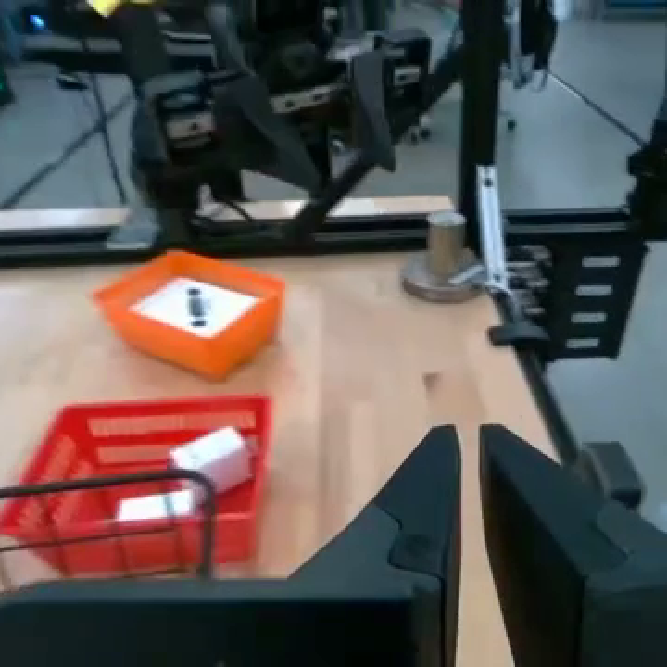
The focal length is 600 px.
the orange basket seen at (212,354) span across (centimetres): 15.9
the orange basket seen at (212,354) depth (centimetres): 51.3
